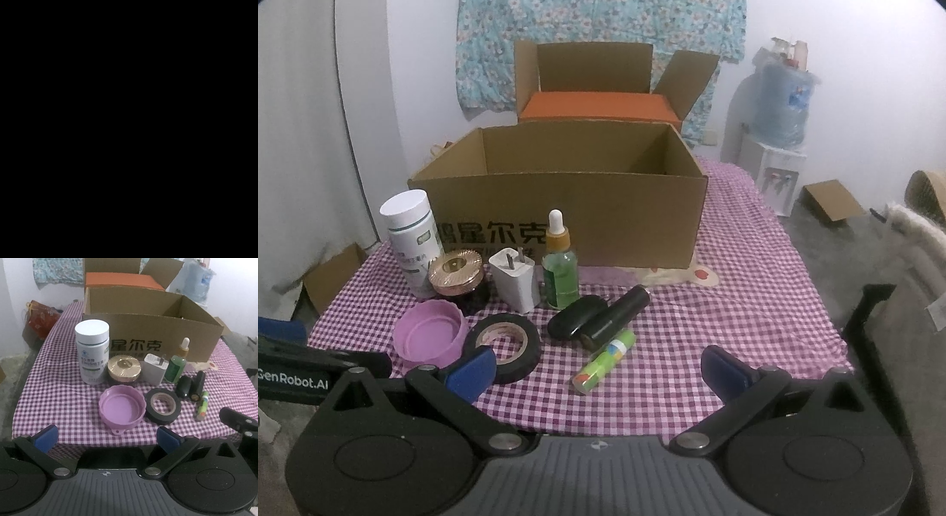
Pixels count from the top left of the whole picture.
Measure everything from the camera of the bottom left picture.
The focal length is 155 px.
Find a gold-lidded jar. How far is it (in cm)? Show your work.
Position in the image: (124, 370)
Edge pixels: (107, 369), (141, 369)
Apparent span = 141 - 107 = 34 px
Real span ≈ 5.5 cm
Depth = focal length * real span / apparent span = 155 * 5.5 / 34 = 25.1 cm
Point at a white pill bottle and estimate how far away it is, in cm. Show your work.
Position in the image: (92, 351)
Edge pixels: (77, 352), (109, 352)
Apparent span = 109 - 77 = 32 px
Real span ≈ 4.9 cm
Depth = focal length * real span / apparent span = 155 * 4.9 / 32 = 23.7 cm
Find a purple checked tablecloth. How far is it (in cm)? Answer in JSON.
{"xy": [58, 397], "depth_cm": 25.9}
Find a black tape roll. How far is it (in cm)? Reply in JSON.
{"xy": [163, 405], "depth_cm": 25.1}
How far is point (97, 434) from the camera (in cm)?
22.0
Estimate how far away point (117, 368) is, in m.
0.247
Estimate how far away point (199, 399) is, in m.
0.250
